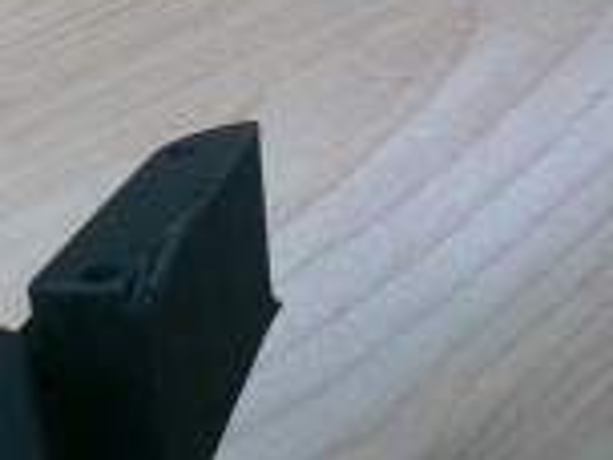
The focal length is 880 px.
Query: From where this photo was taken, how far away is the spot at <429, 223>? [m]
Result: 0.149 m
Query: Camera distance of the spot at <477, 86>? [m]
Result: 0.162 m
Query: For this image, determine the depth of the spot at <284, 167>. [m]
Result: 0.160 m
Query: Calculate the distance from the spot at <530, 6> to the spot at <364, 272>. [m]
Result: 0.066 m
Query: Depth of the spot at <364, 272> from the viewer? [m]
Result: 0.148 m
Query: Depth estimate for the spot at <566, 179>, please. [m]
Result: 0.149 m
